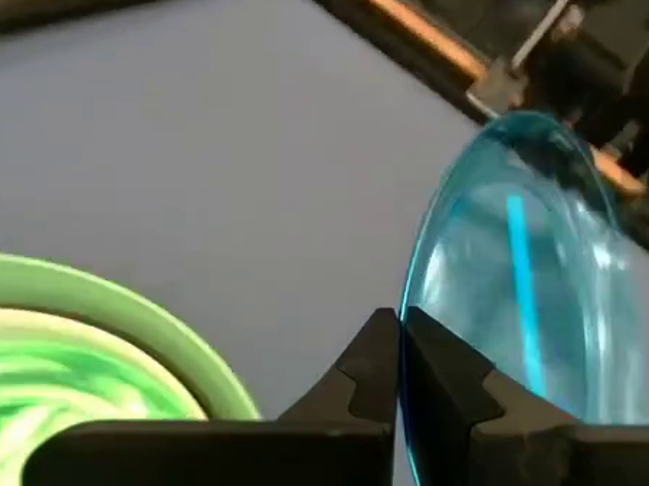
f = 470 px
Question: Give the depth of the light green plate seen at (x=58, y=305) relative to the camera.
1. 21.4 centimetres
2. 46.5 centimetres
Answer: 1

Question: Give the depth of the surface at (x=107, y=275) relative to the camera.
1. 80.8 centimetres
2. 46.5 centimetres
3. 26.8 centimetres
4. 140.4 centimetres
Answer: 3

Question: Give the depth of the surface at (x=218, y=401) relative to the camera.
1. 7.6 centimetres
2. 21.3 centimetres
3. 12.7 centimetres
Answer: 2

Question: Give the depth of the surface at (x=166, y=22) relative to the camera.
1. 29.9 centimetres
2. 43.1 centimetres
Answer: 2

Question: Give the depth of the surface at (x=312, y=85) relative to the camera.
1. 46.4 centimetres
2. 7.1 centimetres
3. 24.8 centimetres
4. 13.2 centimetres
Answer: 1

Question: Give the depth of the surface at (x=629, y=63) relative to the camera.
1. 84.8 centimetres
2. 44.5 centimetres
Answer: 2

